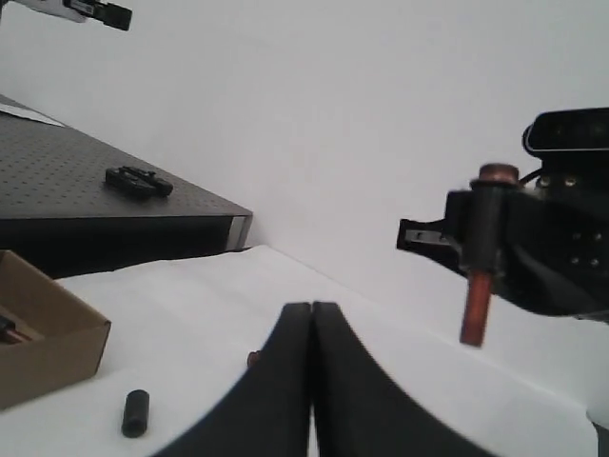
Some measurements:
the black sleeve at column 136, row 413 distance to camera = 14.0 inches
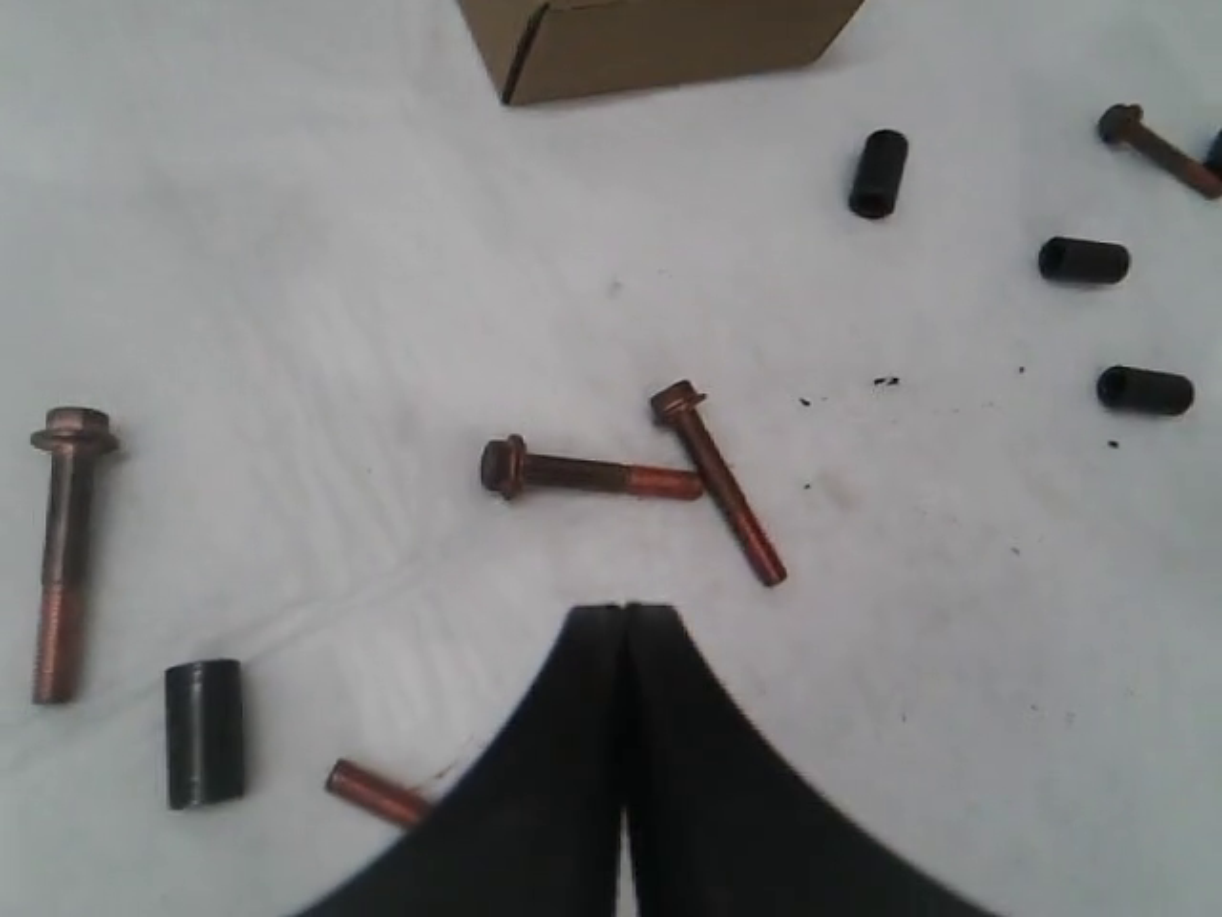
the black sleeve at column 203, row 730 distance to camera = 9.0 inches
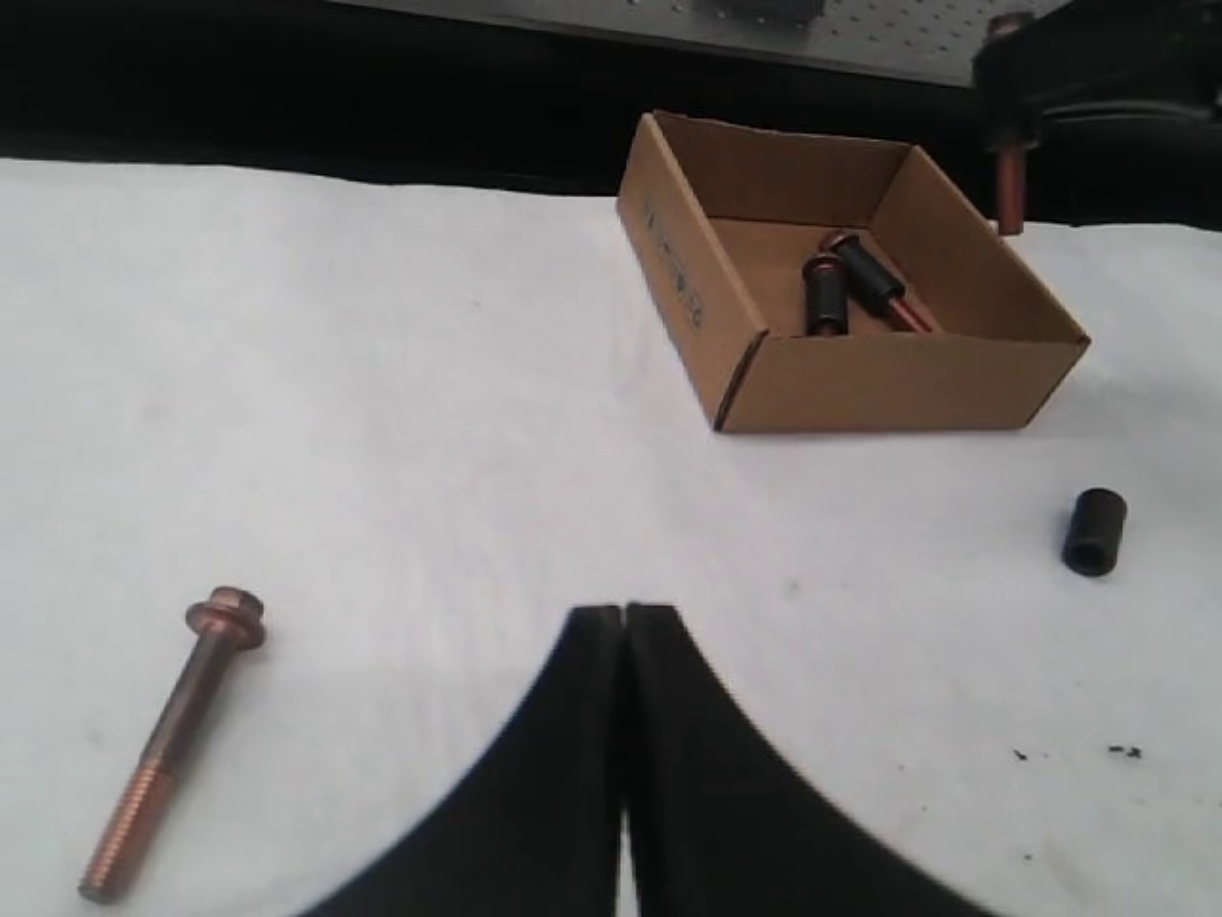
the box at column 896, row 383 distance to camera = 14.5 inches
